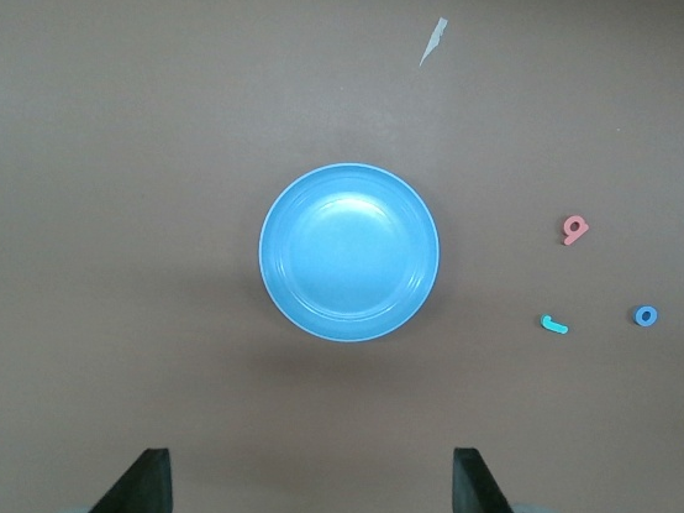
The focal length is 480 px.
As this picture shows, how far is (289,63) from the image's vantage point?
52.3cm

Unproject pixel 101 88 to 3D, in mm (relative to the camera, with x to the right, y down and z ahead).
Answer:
(-261, -182, 526)

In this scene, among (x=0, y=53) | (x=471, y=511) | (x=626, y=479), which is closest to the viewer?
(x=471, y=511)

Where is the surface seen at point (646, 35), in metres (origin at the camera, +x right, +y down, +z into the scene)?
(0.328, -0.238, 0.521)

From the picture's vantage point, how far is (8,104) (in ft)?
1.731

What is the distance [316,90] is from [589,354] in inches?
17.36

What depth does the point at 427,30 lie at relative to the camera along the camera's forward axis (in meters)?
0.520

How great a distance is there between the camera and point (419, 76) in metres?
0.526

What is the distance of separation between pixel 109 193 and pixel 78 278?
0.107 metres

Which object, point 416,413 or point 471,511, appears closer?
point 471,511

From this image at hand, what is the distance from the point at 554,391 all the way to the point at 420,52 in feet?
1.387

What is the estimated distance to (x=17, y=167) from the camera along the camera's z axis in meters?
0.536

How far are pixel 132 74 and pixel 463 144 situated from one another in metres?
0.369

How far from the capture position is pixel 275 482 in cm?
58.3

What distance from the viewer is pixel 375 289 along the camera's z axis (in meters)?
0.546

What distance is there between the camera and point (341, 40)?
52.1 cm

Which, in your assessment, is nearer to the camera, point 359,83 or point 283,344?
point 359,83

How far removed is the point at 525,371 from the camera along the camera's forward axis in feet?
1.860

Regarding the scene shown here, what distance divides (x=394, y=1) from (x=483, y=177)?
21.0cm

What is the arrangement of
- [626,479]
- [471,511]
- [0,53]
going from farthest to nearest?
[626,479] > [0,53] > [471,511]

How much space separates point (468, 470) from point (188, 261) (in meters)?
0.473

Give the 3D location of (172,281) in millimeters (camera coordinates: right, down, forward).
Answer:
(-196, 29, 552)
